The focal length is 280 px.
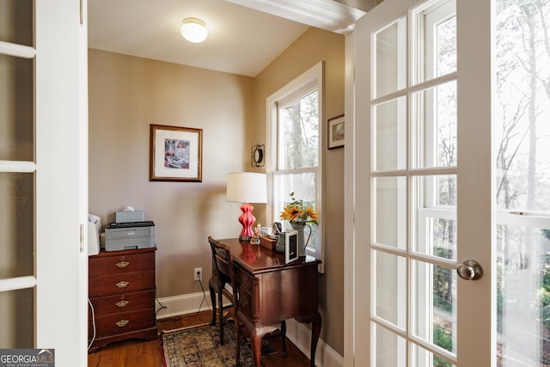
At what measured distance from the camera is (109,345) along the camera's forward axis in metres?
2.33

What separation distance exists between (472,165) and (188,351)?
230 centimetres

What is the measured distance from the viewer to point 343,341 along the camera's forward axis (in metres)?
1.83

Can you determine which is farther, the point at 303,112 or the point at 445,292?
the point at 303,112

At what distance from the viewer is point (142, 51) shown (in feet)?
8.84

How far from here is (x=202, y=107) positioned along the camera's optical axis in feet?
10.1

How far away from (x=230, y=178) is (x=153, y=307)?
1.31 m

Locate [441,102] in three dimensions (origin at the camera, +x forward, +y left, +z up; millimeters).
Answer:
(1190, -699, 339)

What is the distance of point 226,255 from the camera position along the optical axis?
6.64ft

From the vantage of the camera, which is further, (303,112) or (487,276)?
(303,112)

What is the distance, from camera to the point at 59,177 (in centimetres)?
90

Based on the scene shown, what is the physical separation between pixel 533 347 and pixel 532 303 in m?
0.17

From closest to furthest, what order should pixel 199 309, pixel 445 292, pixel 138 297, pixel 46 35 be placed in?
pixel 46 35, pixel 445 292, pixel 138 297, pixel 199 309

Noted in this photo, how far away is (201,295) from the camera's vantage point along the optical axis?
3.05 meters

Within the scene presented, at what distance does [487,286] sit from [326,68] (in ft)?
5.48

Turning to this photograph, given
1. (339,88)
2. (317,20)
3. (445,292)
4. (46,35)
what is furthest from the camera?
(339,88)

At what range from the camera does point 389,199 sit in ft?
4.51

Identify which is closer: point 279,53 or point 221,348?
point 221,348

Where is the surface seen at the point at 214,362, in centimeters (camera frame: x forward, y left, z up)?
(208, 44, -131)

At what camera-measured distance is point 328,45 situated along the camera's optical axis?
6.70ft

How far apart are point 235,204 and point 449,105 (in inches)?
97.0

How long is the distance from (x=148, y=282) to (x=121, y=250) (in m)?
0.36

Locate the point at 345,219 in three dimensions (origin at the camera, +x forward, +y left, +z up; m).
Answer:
(1.64, -0.41, -0.21)
